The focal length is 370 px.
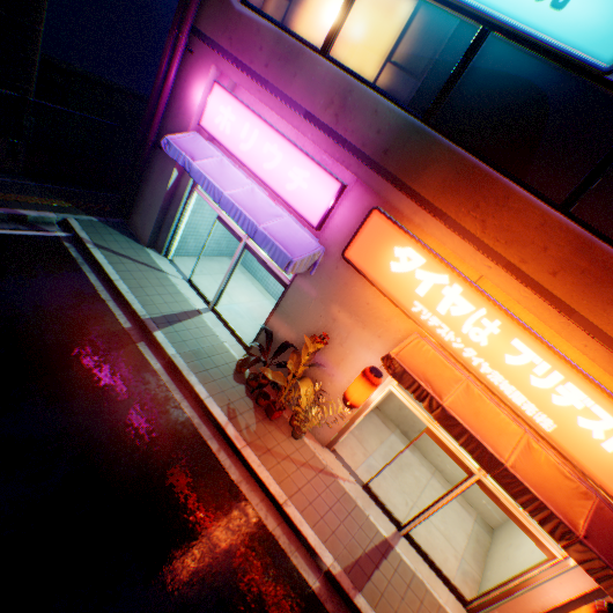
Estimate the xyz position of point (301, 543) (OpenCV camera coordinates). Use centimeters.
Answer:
(-10, 453, 688)

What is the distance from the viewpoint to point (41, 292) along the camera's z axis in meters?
8.48

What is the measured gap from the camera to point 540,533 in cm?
643

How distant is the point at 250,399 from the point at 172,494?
9.27 feet

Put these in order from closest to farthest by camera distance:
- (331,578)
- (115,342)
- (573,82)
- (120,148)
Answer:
(573,82)
(331,578)
(115,342)
(120,148)

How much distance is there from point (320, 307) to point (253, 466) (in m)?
3.69

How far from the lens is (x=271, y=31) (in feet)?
26.8

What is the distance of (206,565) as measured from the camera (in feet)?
19.1

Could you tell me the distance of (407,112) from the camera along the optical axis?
678 centimetres

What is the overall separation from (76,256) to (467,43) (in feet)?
33.0

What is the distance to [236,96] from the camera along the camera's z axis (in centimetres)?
915

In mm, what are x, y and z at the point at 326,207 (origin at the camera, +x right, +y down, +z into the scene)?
(435, -2066, 7900)

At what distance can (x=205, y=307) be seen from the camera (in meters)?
10.8

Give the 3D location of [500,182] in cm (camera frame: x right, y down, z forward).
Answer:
(310, -197, 593)

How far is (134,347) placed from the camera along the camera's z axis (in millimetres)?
8594

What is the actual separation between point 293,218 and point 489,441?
6106 mm

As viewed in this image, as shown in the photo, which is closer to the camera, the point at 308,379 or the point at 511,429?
the point at 511,429

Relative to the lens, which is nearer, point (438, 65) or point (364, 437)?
point (438, 65)

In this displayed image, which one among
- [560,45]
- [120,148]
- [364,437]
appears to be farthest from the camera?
[120,148]

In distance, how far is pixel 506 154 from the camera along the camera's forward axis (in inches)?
253

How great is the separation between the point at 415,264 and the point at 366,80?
13.0 feet

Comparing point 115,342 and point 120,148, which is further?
point 120,148

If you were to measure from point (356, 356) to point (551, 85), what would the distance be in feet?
19.1
